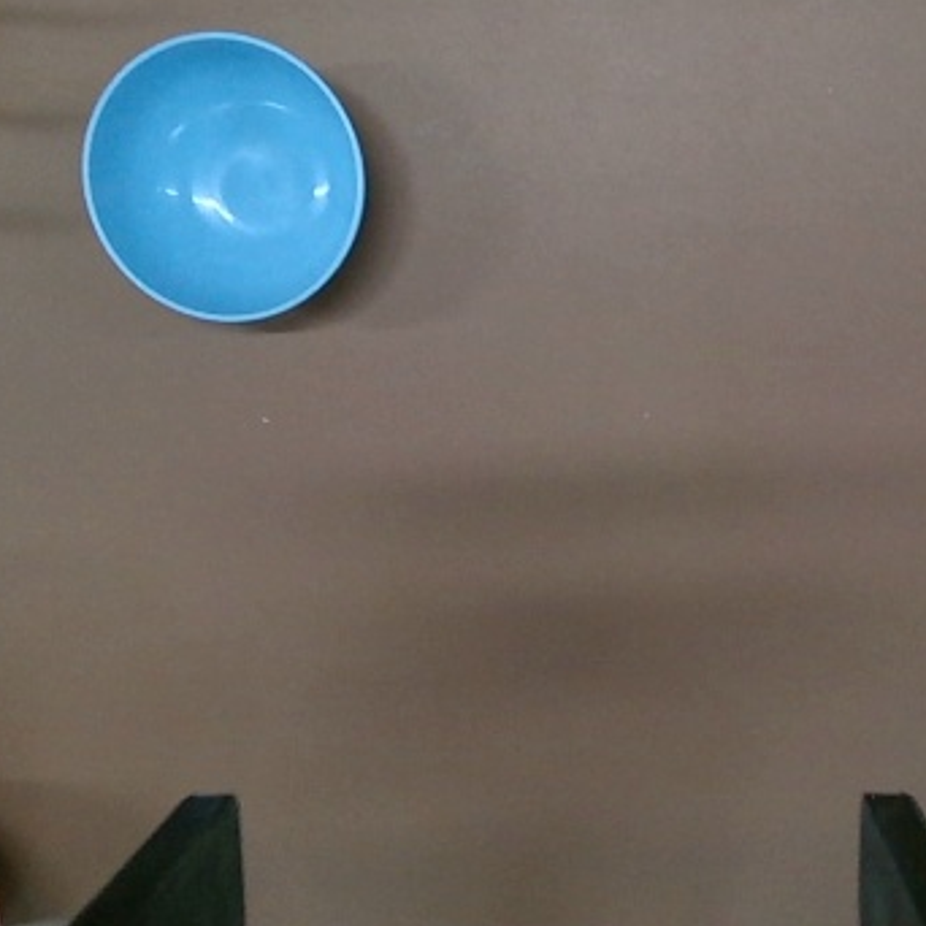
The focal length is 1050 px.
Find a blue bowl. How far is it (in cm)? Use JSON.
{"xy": [223, 166], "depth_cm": 53.8}
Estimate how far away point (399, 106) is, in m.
0.543
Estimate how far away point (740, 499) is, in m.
0.574
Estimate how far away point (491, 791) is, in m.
0.604
